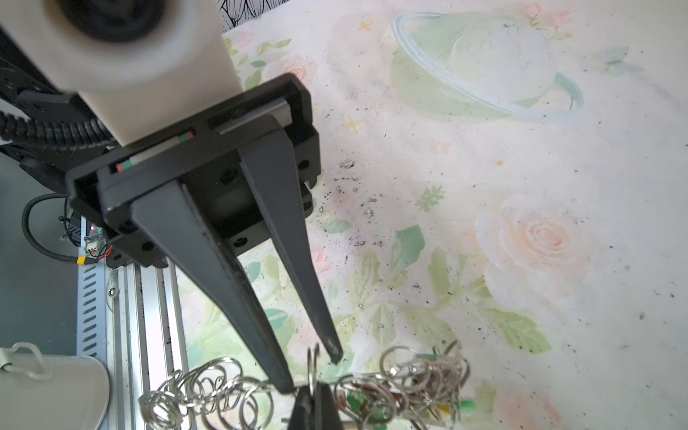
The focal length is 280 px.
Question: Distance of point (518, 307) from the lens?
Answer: The distance from the camera to point (518, 307) is 27 cm.

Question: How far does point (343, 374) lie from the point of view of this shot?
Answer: Point (343, 374) is at a depth of 25 cm.

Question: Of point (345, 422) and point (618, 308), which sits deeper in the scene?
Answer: Of the pair point (345, 422) and point (618, 308), the one farther out is point (618, 308).

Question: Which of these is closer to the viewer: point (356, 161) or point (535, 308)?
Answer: Of point (356, 161) and point (535, 308), the shallower in depth is point (535, 308).

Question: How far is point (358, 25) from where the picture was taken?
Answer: Looking through the camera, point (358, 25) is about 48 cm away.

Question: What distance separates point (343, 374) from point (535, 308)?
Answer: Measured point to point, point (343, 374) and point (535, 308) are 18 cm apart.

